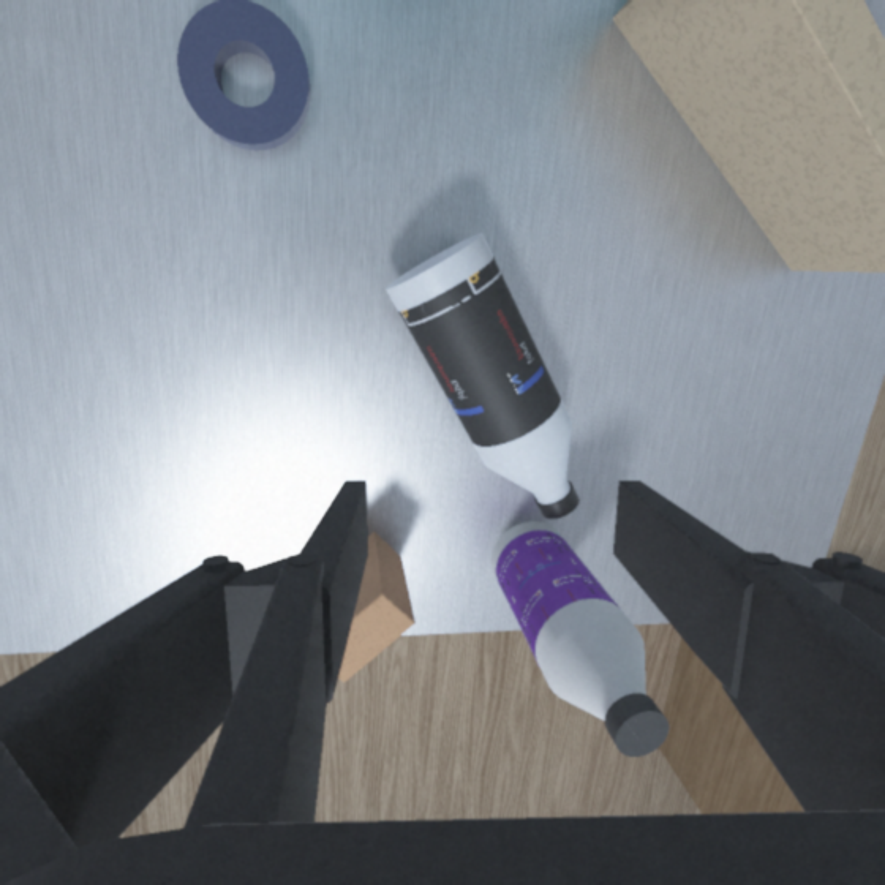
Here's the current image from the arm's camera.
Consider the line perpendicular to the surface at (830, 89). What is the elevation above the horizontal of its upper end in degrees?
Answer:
0°
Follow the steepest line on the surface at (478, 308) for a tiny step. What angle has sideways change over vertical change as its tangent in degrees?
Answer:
80°
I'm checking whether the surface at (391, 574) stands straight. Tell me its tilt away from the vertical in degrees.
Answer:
0°
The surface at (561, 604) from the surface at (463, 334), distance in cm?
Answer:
18 cm
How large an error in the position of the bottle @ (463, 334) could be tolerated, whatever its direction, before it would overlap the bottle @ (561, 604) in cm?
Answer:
2 cm
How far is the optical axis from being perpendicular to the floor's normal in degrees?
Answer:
69°
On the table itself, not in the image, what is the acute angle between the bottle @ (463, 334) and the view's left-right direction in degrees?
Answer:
61°
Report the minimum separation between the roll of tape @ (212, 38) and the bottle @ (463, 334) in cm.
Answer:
10 cm
